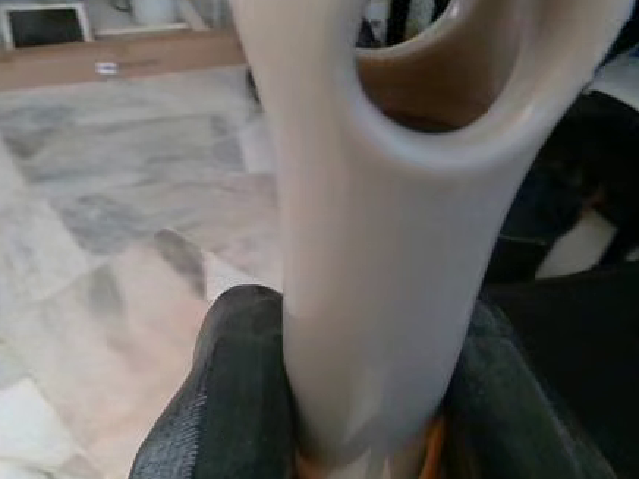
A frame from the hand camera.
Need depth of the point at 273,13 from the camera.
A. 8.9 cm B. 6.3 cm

B. 6.3 cm

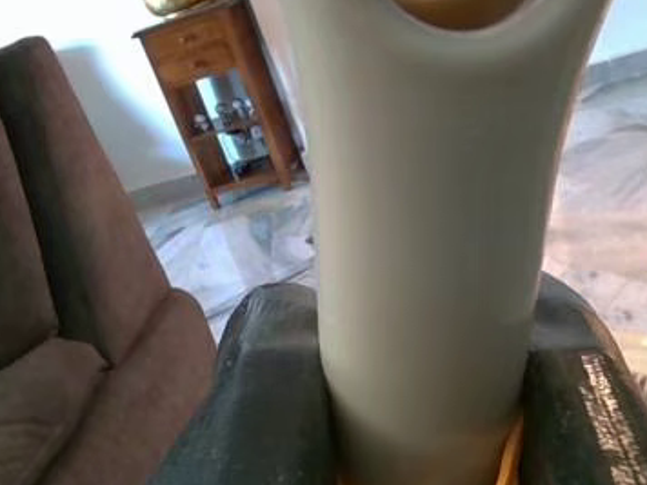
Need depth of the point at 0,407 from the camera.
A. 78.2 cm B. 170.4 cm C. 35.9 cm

A. 78.2 cm

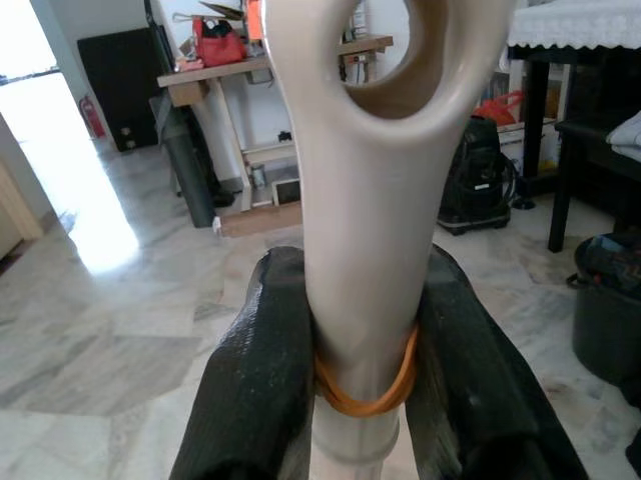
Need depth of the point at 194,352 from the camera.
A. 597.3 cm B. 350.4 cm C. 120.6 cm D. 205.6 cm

C. 120.6 cm

